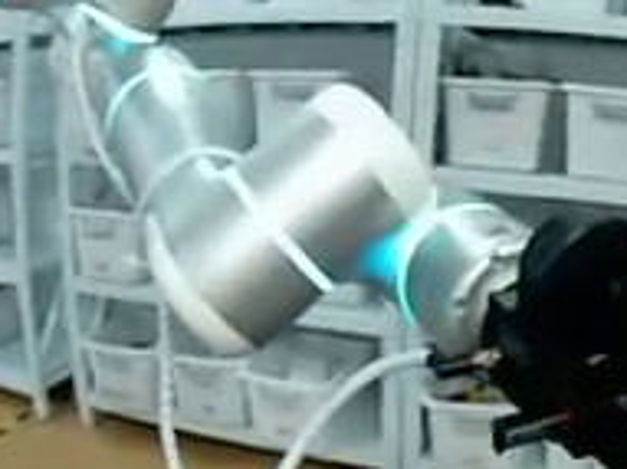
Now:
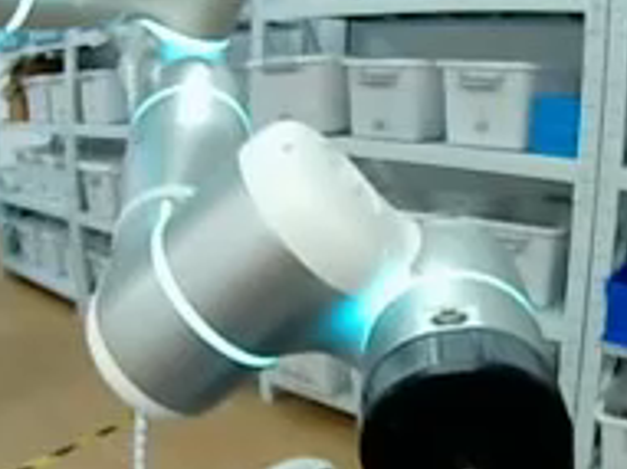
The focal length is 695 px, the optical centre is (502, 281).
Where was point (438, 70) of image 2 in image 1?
[249, 80]
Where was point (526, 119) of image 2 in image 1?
hidden
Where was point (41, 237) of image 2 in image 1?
out of view
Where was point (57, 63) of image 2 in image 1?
out of view
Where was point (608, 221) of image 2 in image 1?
hidden
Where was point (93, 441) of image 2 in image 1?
out of view
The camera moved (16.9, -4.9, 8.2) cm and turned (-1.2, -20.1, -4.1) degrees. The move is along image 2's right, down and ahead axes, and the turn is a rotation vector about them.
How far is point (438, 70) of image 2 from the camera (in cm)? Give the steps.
Match in image 1: (249, 80)
Lens distortion: too large to triangulate
Depth ~ 187.4 cm
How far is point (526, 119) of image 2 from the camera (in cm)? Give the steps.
Match in image 1: hidden, so can't triangulate
Depth ~ 177.1 cm
